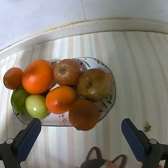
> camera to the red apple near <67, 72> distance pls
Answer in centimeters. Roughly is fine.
20 cm.
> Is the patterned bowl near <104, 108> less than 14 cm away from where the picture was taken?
No.
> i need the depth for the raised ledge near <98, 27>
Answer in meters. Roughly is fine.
0.29 m.
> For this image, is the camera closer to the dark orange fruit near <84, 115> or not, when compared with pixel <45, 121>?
Yes.
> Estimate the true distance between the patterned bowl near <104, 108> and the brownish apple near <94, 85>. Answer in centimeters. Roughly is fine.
6 cm.
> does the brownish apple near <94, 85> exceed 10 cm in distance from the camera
Yes.
